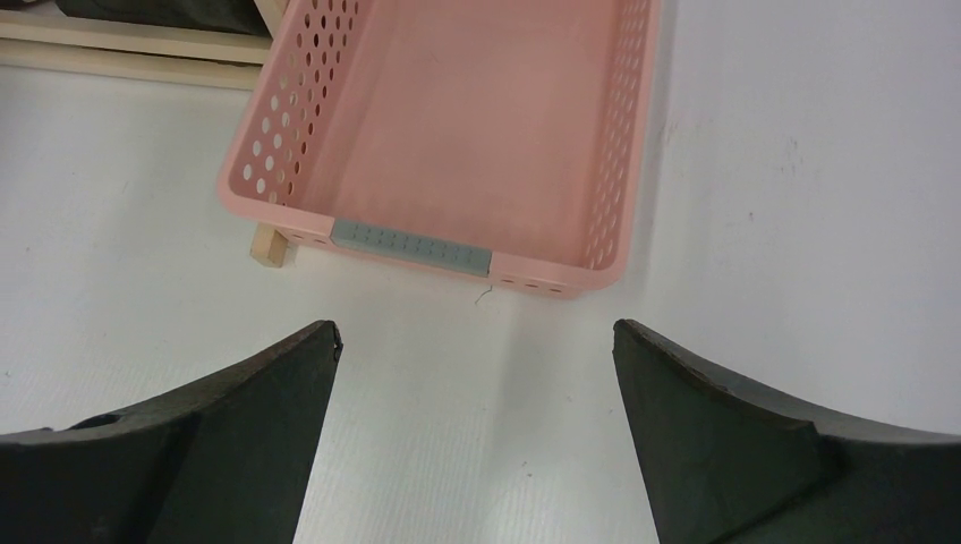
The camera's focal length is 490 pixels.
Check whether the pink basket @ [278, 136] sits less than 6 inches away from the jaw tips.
no
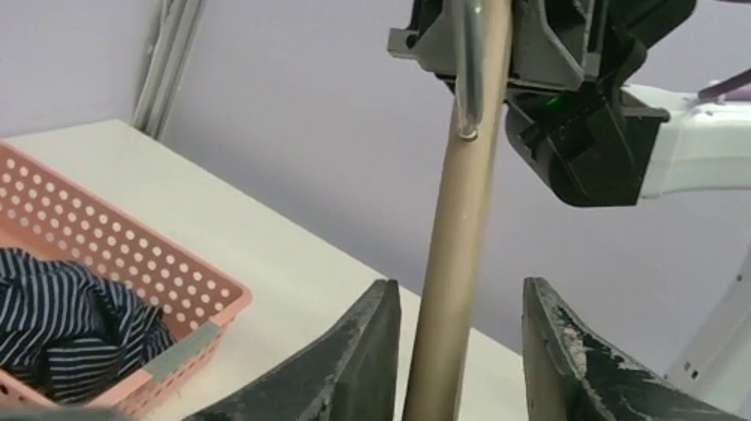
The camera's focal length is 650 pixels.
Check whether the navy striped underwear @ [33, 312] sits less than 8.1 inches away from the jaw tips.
no
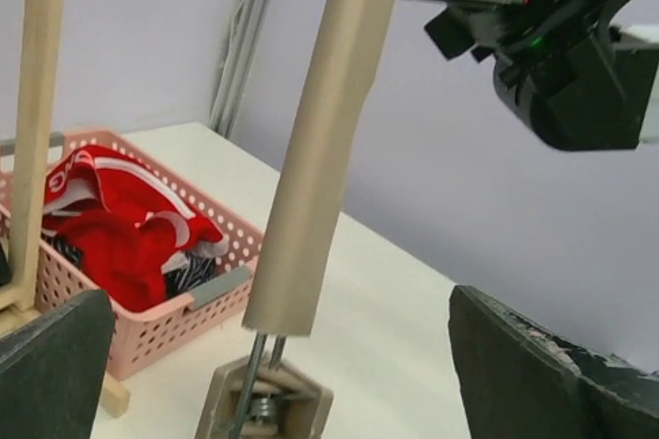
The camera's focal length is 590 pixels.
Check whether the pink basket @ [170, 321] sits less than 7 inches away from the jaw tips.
no
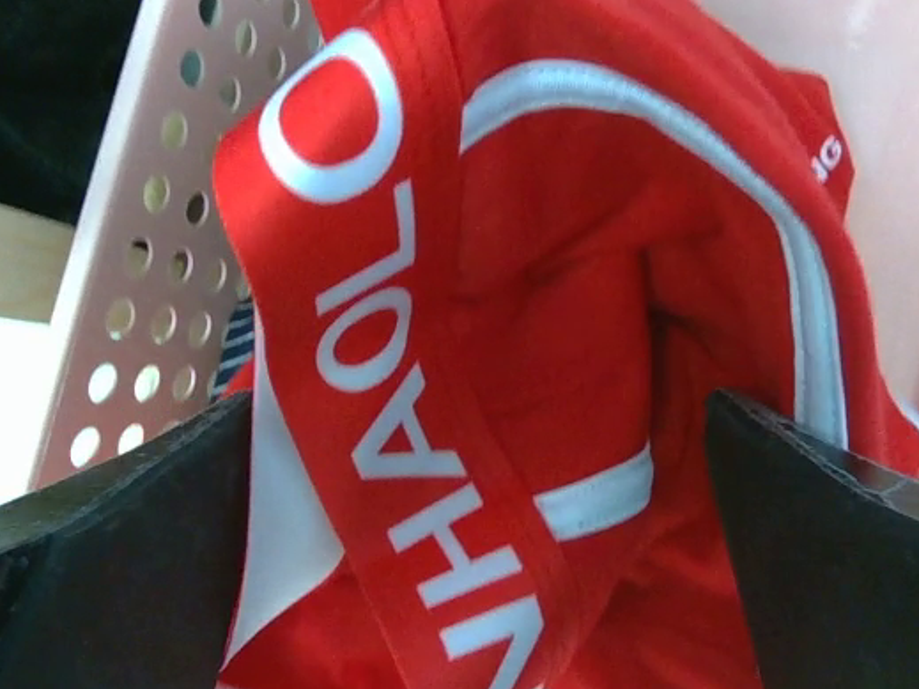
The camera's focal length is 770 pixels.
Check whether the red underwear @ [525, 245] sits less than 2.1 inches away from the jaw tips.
yes
